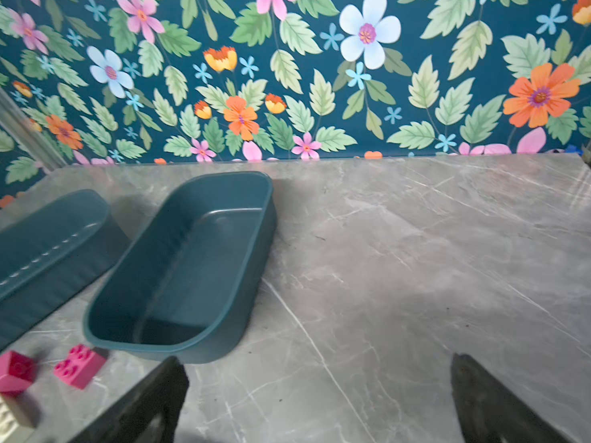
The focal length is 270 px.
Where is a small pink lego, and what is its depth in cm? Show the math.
Pixel: (77, 368)
Opposite edges: (67, 356), (92, 377)
Span in the image = sqrt((92 - 67)^2 + (377 - 356)^2) = 33 px
Real span: about 3.5 cm
Distance = focal length * real span / span in the image = 270 * 3.5 / 33 = 28.6 cm
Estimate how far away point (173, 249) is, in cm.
38.7
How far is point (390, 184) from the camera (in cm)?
42.2
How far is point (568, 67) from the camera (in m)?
0.363
